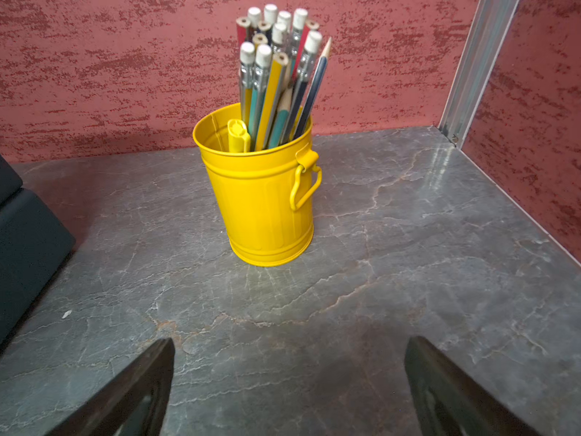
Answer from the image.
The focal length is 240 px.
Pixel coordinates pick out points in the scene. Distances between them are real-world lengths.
The Euclidean distance from the spot at (537,258) to the spot at (63,296) measures 440 mm.
Between the spot at (524,407) and the spot at (63,296), the one closer to the camera is the spot at (524,407).
The depth of the spot at (342,229) is 264 mm.
The distance from the camera to the spot at (509,216) is 258 mm.
The camera sees the spot at (312,406) at a depth of 159 mm.
Seen from the camera, the spot at (71,27) lies at a depth of 339 mm.
The camera depth at the spot at (537,258) is 222 mm.
The Euclidean distance from the spot at (342,229) to the spot at (312,406) measures 152 mm.
